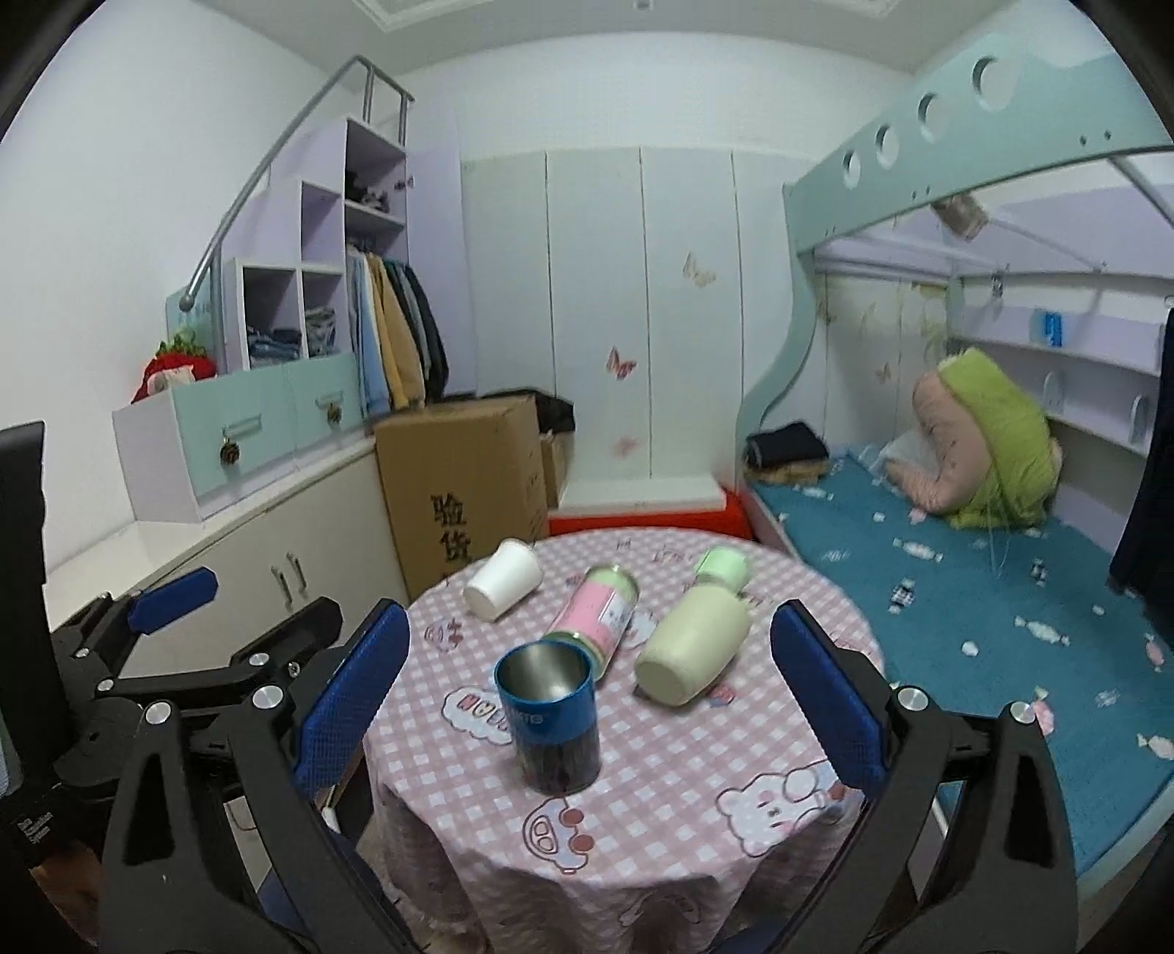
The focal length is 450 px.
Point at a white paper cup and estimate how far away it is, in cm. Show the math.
Position in the image: (503, 589)
Edge pixels: (472, 612), (533, 550)
Size in pixels = sqrt((533 - 472)^2 + (612 - 550)^2) = 87 px
Actual size: about 10.8 cm
Distance = focal length * actual size / size in pixels = 450 * 10.8 / 87 = 55.9 cm
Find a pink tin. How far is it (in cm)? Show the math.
Position in the image: (596, 617)
Edge pixels: (570, 598), (623, 635)
Size in pixels = sqrt((623 - 570)^2 + (635 - 598)^2) = 65 px
Actual size: about 6.3 cm
Distance = focal length * actual size / size in pixels = 450 * 6.3 / 65 = 43.6 cm
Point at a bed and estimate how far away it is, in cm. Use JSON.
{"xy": [954, 588], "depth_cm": 82.5}
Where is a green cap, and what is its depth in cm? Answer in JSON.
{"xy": [726, 566], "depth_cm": 49.5}
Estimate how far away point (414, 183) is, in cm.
153.0
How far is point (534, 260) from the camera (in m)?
1.70
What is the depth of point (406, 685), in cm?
40.3
